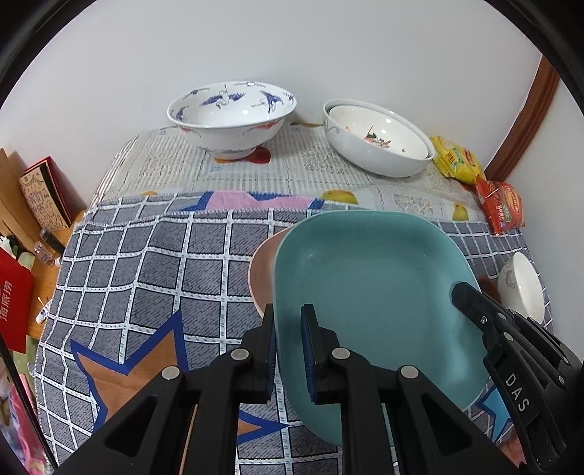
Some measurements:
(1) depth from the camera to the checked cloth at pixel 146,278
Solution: 151 millimetres
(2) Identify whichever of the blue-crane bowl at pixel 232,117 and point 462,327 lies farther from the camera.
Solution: The blue-crane bowl at pixel 232,117
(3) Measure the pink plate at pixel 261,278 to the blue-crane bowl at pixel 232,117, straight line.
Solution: 260 millimetres
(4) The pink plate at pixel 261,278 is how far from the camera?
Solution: 150 millimetres
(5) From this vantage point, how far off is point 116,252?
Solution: 166 millimetres
